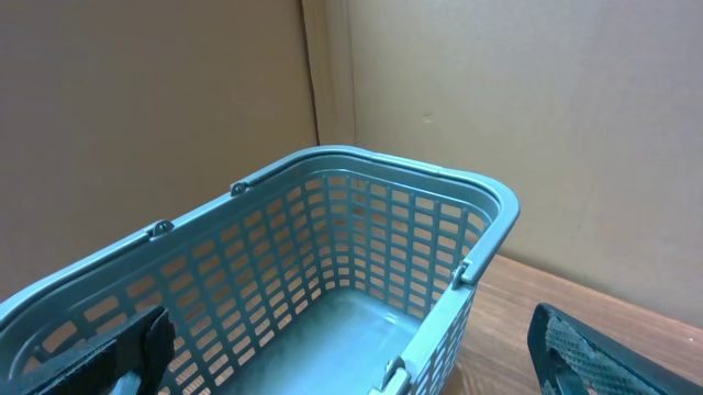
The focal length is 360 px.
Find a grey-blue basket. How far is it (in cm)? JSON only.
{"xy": [313, 274], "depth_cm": 56.6}
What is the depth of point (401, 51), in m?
0.662
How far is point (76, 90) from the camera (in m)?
0.431
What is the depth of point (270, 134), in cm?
67.1
